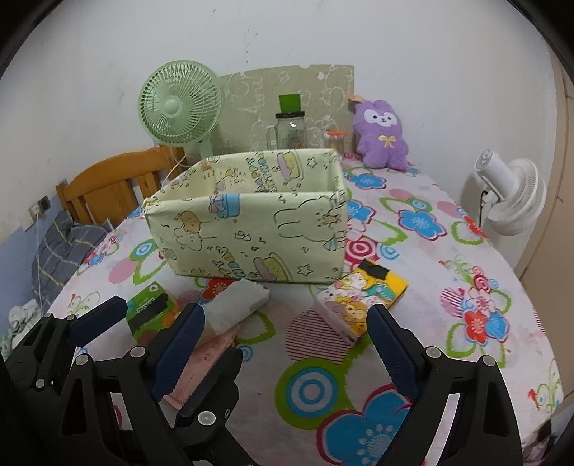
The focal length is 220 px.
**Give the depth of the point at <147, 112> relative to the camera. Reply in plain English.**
In this image, the depth of the point at <147, 112> is roughly 37.3 cm.

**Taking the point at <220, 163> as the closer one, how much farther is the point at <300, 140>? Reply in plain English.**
The difference in camera distance, the point at <300, 140> minus the point at <220, 163>, is 18.2 cm.

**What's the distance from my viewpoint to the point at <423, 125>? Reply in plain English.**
The camera is separated from the point at <423, 125> by 51.4 cm.

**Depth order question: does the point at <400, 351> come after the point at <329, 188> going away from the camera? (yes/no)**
no

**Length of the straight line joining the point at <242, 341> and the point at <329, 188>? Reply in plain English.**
The Euclidean distance from the point at <242, 341> to the point at <329, 188> measures 19.5 cm.

